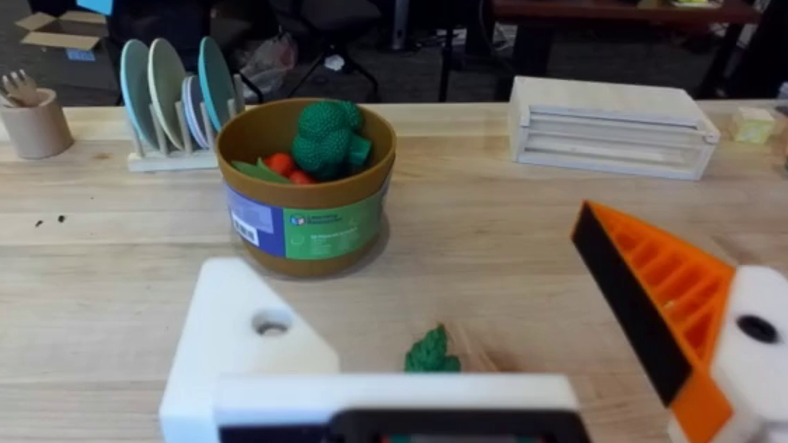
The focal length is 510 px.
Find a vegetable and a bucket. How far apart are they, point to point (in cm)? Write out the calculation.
Vegetable: at (330, 145), depth: about 40.9 cm
Bucket: at (307, 226), depth: about 36.7 cm
Difference across the image: about 6.5 cm
Depth difference = 40.9 - 36.7 = 4.2 cm
Distance = sqrt(difference across the image^2 + depth difference^2) = sqrt(6.5^2 + 4.2^2) = 7.7 cm
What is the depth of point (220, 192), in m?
0.51
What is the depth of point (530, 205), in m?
0.49
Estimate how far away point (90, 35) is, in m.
2.75
